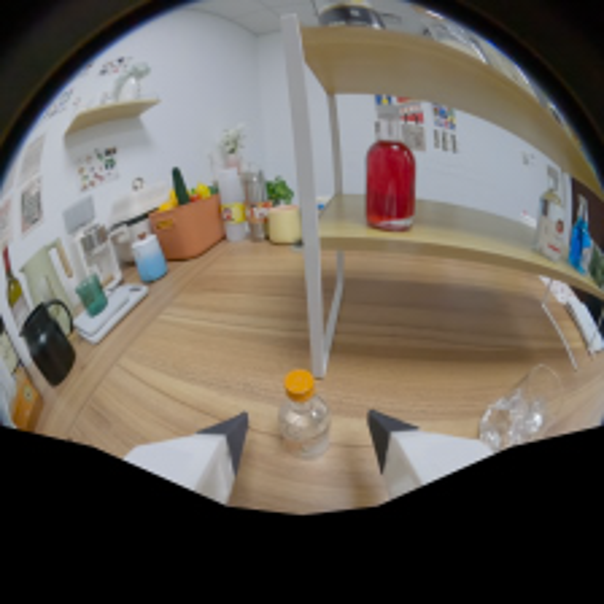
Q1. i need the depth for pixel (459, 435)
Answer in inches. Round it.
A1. Looking through the camera, pixel (459, 435) is about 6 in away.

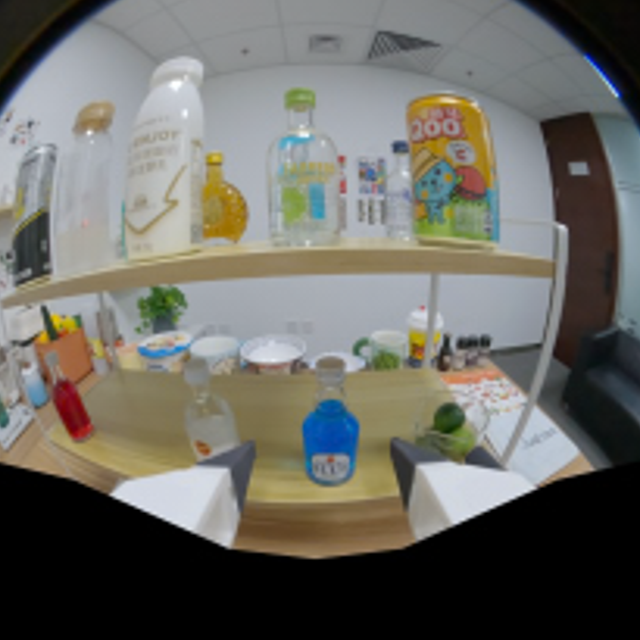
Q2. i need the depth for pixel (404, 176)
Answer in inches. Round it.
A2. Looking through the camera, pixel (404, 176) is about 8 in away.

